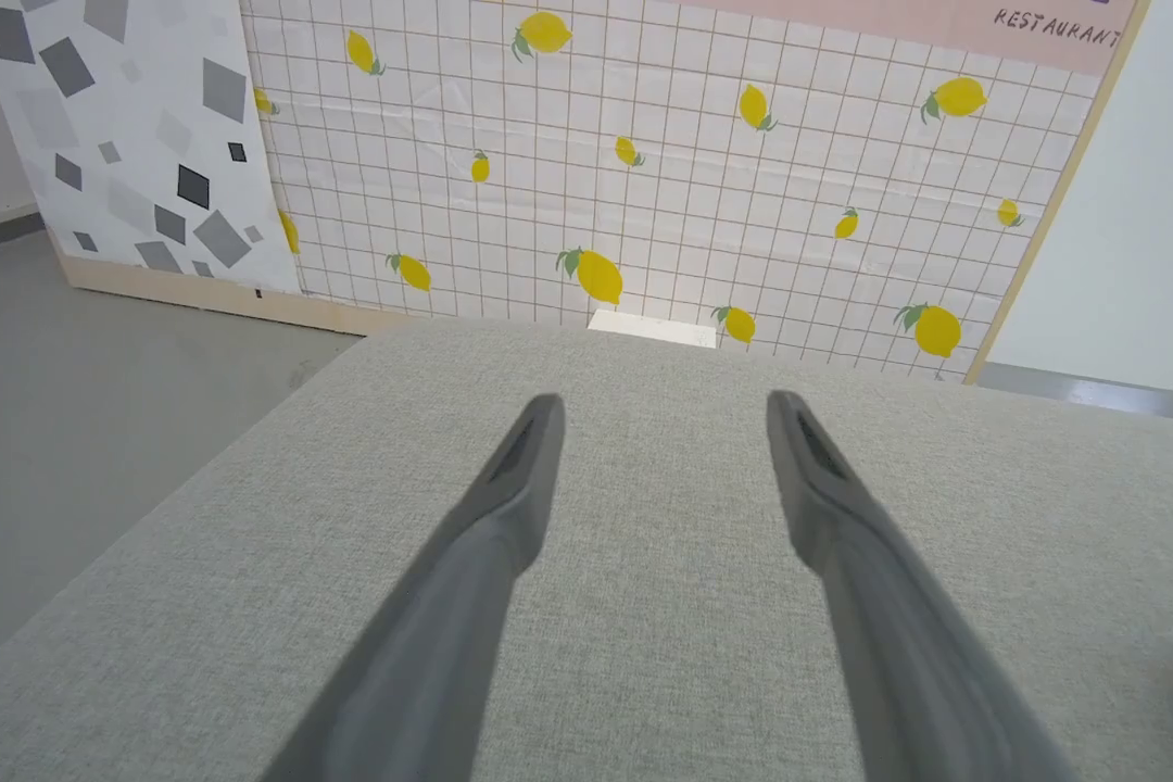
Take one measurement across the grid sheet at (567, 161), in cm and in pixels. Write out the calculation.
Physical size ≈ 122.2 cm
Opposite edges: (264, 124), (1039, 219)
Size in the image = √((1039 − 264)² + (219 − 124)²) = 781 px
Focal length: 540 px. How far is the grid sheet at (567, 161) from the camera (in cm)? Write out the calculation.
Distance = focal length × physical size / size in the image = 540 × 122.2 / 781 = 84.5 cm
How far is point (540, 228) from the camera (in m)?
0.89
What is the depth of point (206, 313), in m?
1.05
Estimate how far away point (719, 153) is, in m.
0.80
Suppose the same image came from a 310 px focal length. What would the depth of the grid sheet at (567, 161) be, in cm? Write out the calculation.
Distance = focal length × physical size / size in the image = 310 × 122.2 / 781 = 48.5 cm
